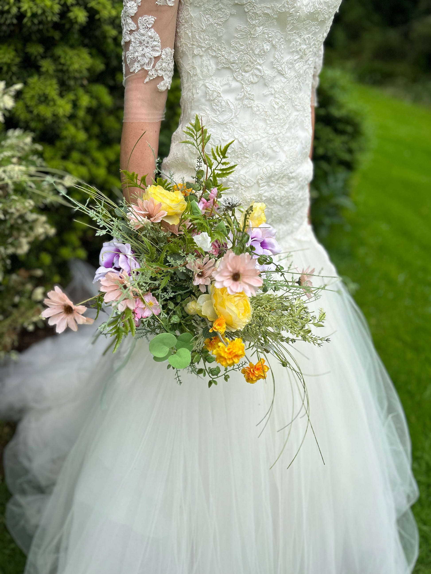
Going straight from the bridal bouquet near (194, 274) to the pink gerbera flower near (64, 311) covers 0.24 m.
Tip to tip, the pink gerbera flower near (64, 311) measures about 0.09 m.
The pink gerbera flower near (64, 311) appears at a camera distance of 1.23 m.
